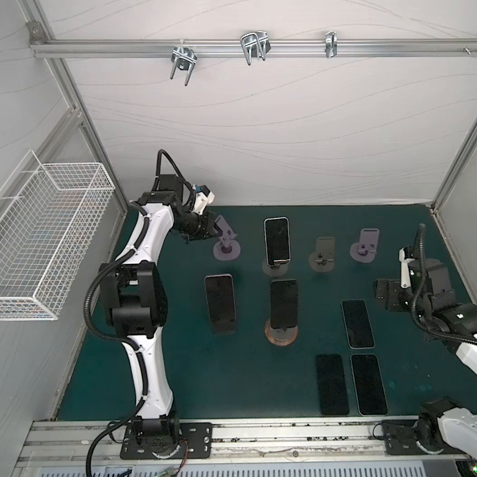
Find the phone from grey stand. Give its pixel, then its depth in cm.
(367, 375), 84.2 cm
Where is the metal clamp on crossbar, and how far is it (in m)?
(183, 57), 0.810 m
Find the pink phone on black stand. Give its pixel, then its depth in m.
(218, 290), 0.844 m
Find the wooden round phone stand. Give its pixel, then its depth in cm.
(280, 337), 91.1 cm
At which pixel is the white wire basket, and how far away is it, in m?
(21, 258), 0.697 m
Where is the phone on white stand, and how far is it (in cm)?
(276, 229), 98.0 cm
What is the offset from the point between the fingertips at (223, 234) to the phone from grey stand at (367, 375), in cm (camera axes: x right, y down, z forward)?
38.4, 36.1, -10.9
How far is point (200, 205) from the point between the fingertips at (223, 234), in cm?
11.2
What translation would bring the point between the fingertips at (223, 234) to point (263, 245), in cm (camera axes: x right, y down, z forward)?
11.5, 3.5, 3.9
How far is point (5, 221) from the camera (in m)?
0.668
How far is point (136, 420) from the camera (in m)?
0.642
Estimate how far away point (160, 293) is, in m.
0.580
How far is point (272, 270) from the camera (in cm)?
106.6
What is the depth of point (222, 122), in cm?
101.4
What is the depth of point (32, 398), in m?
0.772
